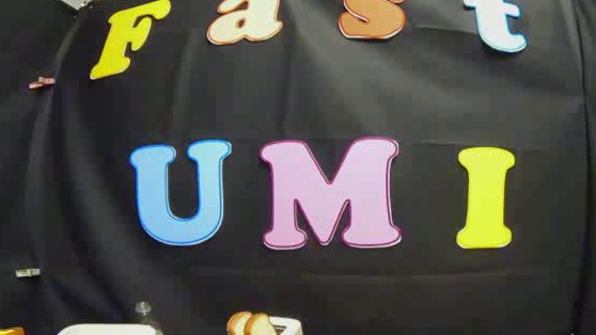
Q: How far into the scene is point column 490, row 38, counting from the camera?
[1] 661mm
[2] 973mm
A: 2
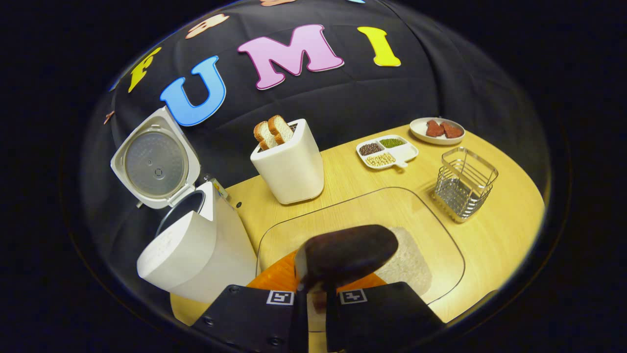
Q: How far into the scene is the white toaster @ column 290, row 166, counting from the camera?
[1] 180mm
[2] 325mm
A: 2
